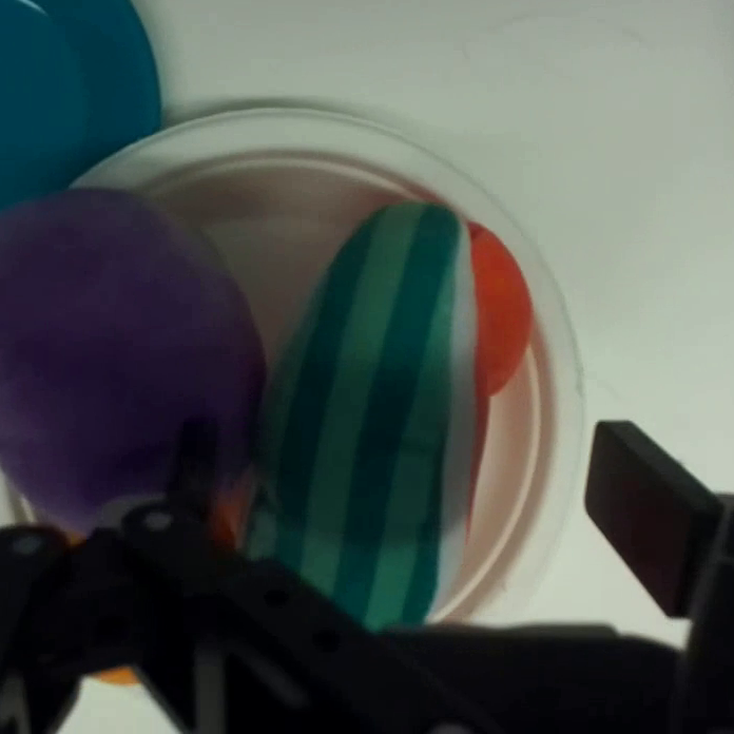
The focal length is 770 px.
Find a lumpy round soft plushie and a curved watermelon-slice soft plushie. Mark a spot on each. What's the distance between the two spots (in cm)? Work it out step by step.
Lumpy round soft plushie: pixel (94, 333), depth ≈ 15.7 cm
Curved watermelon-slice soft plushie: pixel (368, 419), depth ≈ 15.5 cm
Gap across the image ≈ 5.8 cm
Depth gap = 15.7 - 15.5 = 0.2 cm
Straight-line distance = sqrt(gap across the image^2 + depth gap^2) = sqrt(5.8^2 + 0.2^2) = 5.8 cm
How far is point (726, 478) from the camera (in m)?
0.255
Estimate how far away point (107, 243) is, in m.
0.168
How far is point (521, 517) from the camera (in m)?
0.248
